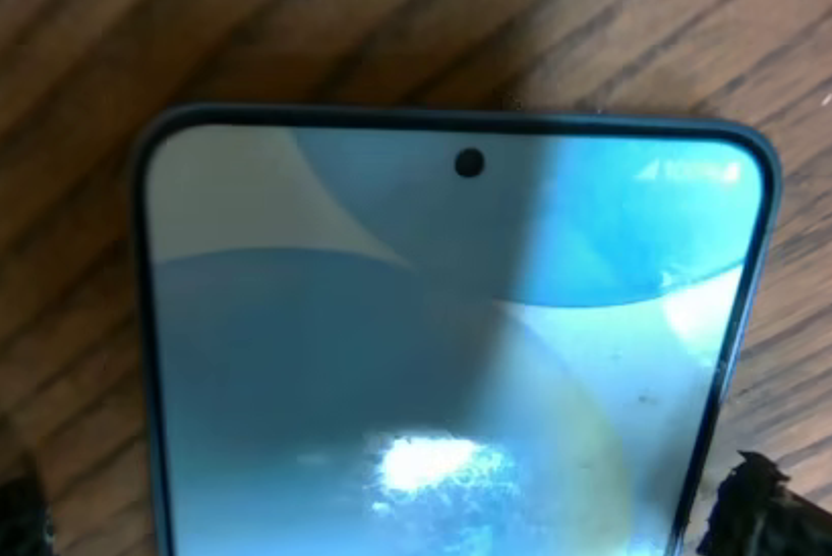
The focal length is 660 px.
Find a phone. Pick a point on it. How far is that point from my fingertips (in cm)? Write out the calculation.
Where the fingertips would meet: at (357, 516), depth ~ 9.5 cm
Phone: at (450, 284), depth ~ 8.5 cm
Forward = object depth - fingertip depth = 8.5 - 9.5 = -1.0 cm
Right of the fingertips ~ 1.2 cm
Down from the fingertips ~ -3.3 cm
Straight-line distance = sqrt(forward**2 + right**2 + down**2) = sqrt((-1.0)**2 + 1.2**2 + (-3.3)**2) = 3.7 cm
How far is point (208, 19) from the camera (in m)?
0.07
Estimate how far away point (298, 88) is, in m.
0.08
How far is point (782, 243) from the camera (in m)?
0.09
